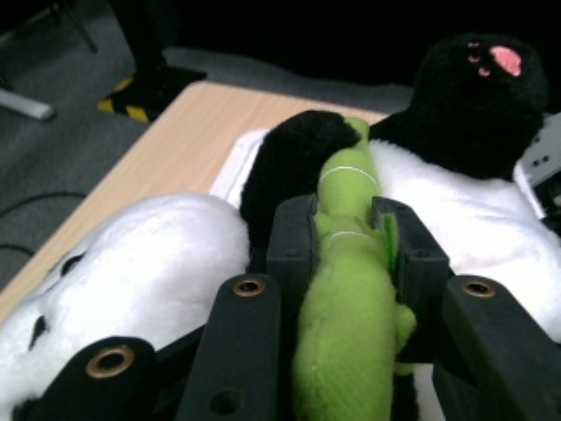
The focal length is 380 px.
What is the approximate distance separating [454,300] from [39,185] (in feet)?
5.298

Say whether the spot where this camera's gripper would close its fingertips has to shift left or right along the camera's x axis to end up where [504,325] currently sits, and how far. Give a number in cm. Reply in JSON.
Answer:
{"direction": "right", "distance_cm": 1.7}

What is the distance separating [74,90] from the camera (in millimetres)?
1780

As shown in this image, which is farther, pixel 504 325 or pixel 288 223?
pixel 288 223

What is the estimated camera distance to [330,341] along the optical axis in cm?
6.1

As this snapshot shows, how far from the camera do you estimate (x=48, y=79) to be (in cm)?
185.8

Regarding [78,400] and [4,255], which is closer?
[78,400]

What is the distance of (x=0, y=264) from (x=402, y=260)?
1441 mm

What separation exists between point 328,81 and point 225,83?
1.335ft

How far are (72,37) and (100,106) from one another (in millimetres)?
719

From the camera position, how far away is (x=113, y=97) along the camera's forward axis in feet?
5.556

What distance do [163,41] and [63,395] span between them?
1.776 metres

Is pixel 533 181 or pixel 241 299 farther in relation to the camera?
pixel 533 181

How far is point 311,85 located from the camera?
1449mm

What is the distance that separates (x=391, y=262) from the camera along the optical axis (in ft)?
0.267

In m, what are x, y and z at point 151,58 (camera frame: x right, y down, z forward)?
(-0.507, -0.602, 1.549)

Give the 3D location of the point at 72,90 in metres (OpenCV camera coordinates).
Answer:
(-0.929, -0.540, 1.781)

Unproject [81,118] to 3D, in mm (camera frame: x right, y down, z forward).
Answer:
(-818, -381, 1637)

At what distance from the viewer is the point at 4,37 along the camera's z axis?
2.140 meters

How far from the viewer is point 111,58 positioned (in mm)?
1921

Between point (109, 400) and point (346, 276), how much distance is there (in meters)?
0.042

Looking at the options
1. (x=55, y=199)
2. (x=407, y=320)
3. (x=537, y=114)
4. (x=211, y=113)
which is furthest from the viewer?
(x=55, y=199)

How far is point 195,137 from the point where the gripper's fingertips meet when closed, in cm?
43.5

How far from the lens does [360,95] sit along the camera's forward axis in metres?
1.368

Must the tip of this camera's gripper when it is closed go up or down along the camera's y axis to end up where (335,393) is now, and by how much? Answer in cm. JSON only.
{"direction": "down", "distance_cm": 2.0}

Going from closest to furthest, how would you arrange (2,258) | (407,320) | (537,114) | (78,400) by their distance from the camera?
(78,400) → (407,320) → (537,114) → (2,258)

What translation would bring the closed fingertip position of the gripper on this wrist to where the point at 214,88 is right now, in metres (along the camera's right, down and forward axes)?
(-0.116, -0.190, 0.466)
